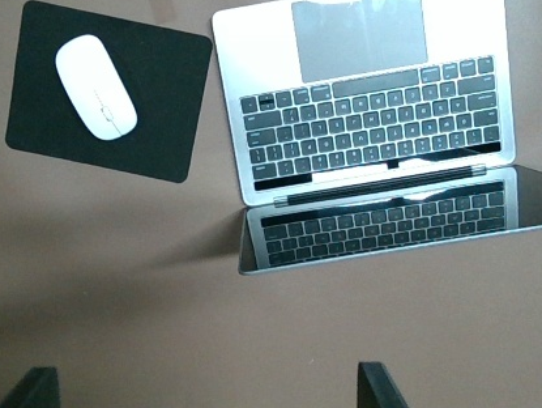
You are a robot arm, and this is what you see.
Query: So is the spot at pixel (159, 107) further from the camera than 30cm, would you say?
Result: Yes
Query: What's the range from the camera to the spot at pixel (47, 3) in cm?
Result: 51.7cm
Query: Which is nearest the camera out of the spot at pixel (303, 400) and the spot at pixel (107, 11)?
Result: The spot at pixel (107, 11)
